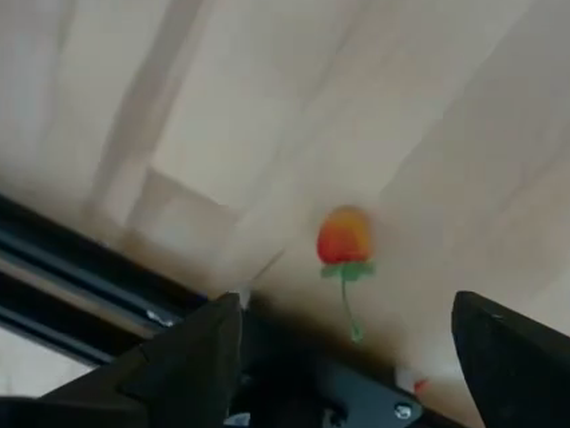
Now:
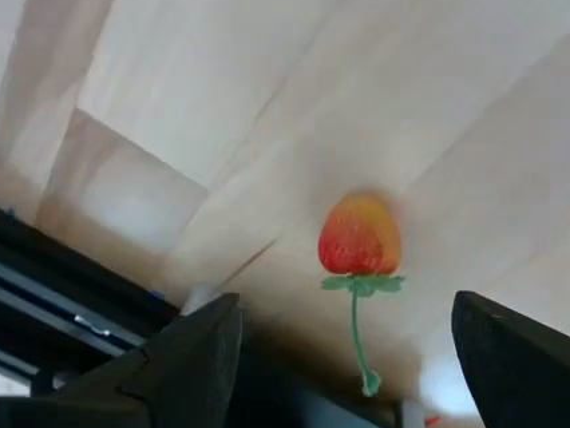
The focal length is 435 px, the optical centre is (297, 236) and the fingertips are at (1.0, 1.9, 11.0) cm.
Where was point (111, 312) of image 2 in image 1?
[174, 308]
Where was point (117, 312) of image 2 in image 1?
[177, 308]
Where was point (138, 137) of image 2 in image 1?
[192, 181]
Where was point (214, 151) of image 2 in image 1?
[242, 188]
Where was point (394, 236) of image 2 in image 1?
[367, 235]
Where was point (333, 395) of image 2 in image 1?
[341, 362]
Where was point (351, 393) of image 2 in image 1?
[355, 364]
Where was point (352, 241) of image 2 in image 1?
[338, 241]
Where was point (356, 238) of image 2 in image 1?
[341, 239]
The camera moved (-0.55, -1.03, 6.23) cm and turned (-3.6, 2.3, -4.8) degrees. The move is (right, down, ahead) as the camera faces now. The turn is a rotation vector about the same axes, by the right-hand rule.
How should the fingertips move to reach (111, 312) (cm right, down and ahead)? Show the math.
In image 1: (174, 308)
Lens distortion: small
Without the rotation = (174, 308) rotated by (3.6, -2.3, 4.8) degrees = (151, 270)
Parallax in y = 270 - 312 = -42 px
Pixels from centre = 270 - 236 = 34 px
Depth = (focal length * move down - pixels from centre * move ahead) / parallax = (435 * (-1.03) - 34 * 6.23) / (-42) = (-448.05 - 211.82) / (-42) = -659.87 / (-42) = 15.7 cm
Right of the camera = (x - centre x) * depth / focal length = (111 - 297) * 15.7 / 435 = -6.7 cm
Down from the camera = (y - centre y) * depth / focal length = (312 - 236) * 15.7 / 435 = 2.7 cm
From the fingertips = (right, down, depth) - fingertips = (-6.7, 2.7, 15.7) - (1.0, 1.9, 11.0) = (-7.7, 0.8, 4.7) cm
If I closed now, would that point be between the fingertips? no
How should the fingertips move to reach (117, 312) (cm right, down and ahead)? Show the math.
In image 1: (177, 308)
Lens distortion: small
Without the rotation = (177, 308) rotated by (3.6, -2.3, 4.8) degrees = (154, 270)
Parallax in y = 270 - 312 = -42 px
Pixels from centre = 270 - 236 = 34 px
Depth = (focal length * move down - pixels from centre * move ahead) / parallax = (435 * (-1.03) - 34 * 6.23) / (-42) = (-448.05 - 211.82) / (-42) = -659.87 / (-42) = 15.7 cm
Right of the camera = (x - centre x) * depth / focal length = (117 - 297) * 15.7 / 435 = -6.5 cm
Down from the camera = (y - centre y) * depth / focal length = (312 - 236) * 15.7 / 435 = 2.7 cm
From the fingertips = (right, down, depth) - fingertips = (-6.5, 2.7, 15.7) - (1.0, 1.9, 11.0) = (-7.5, 0.8, 4.7) cm
If I closed now, would that point be between the fingertips? no
